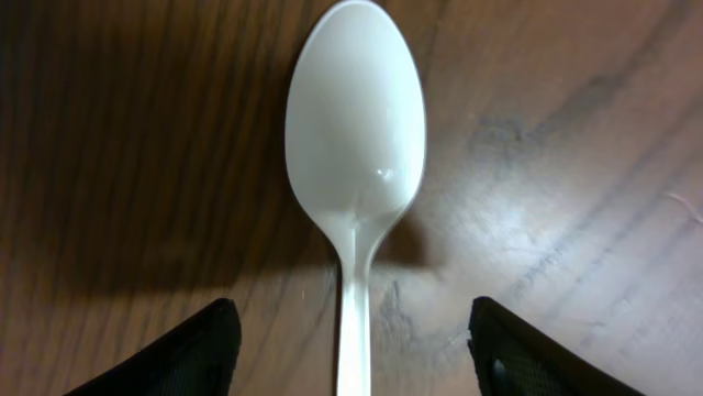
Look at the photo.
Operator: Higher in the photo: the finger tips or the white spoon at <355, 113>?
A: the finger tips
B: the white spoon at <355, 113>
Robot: B
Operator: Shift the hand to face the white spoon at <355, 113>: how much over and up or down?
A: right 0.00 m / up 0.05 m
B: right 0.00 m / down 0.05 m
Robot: A
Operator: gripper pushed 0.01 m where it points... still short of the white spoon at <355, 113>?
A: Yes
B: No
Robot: A
